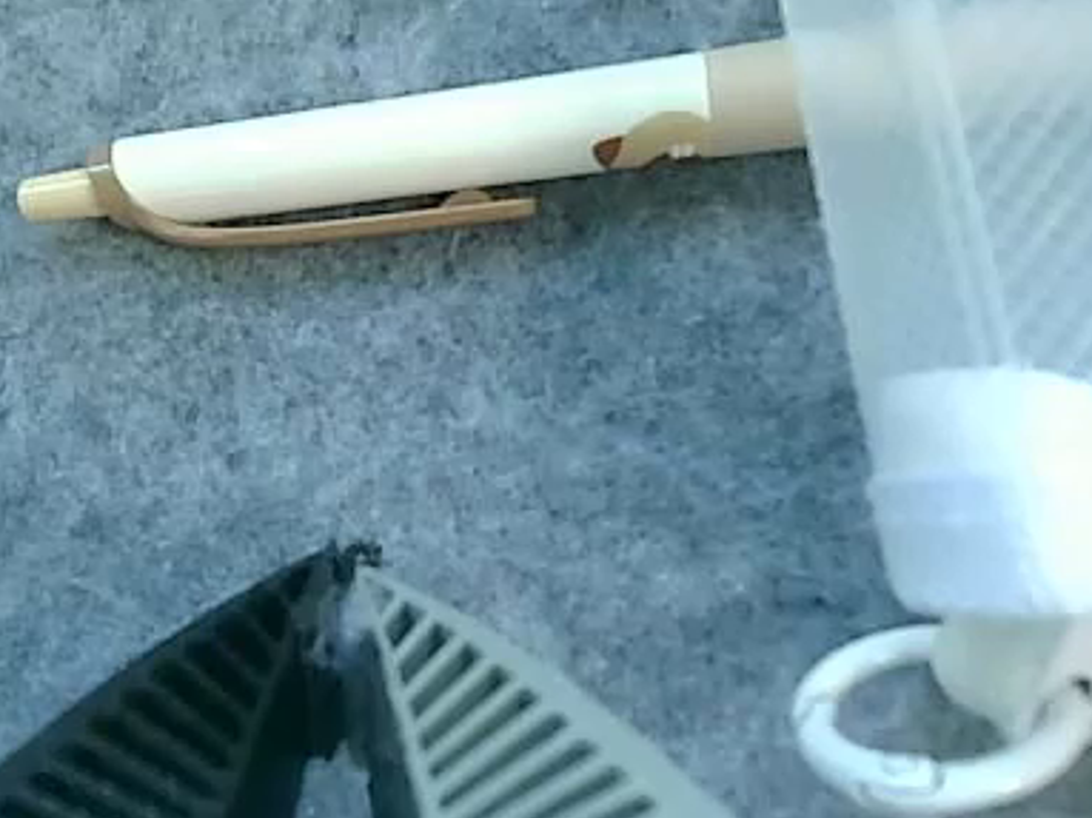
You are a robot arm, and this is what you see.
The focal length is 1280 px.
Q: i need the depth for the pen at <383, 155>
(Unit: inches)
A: 5.3 inches
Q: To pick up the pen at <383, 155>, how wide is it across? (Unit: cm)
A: 1.4 centimeters
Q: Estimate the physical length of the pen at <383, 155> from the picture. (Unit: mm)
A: 83 millimeters
